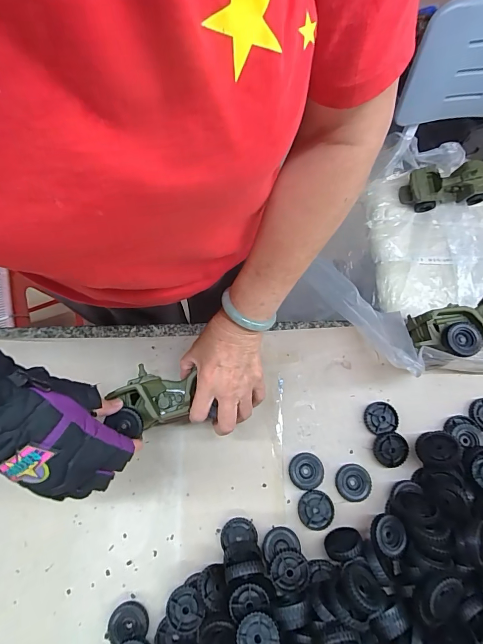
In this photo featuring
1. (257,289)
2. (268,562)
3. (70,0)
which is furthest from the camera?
(268,562)

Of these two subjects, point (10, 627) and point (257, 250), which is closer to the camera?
point (257, 250)

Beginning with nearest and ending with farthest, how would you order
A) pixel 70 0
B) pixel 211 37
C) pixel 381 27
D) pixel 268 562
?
pixel 70 0 < pixel 211 37 < pixel 381 27 < pixel 268 562

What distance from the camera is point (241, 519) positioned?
0.46 metres

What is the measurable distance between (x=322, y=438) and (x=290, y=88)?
41.9 cm

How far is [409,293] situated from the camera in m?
0.79

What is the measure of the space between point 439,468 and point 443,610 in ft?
0.46

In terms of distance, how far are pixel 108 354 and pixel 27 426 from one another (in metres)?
0.23

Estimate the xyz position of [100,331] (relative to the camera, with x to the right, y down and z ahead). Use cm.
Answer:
(-20.8, 1.5, 54.4)

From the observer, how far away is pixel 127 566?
0.45 meters

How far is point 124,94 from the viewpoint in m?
0.16

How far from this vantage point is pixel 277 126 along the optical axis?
0.652ft

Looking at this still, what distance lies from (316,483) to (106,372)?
0.33 meters

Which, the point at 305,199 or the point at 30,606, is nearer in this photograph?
the point at 305,199

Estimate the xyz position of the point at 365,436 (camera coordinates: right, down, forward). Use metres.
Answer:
(0.167, 0.154, 0.491)

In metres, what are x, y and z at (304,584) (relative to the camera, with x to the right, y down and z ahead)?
(0.071, 0.296, 0.411)

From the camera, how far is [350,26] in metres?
0.21

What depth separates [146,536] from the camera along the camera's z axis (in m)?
0.46

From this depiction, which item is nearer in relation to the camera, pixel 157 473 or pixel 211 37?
pixel 211 37

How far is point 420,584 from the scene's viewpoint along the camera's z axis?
1.304 feet

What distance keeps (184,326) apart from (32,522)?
31.2cm

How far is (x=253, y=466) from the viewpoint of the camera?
1.577ft

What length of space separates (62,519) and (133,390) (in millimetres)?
188
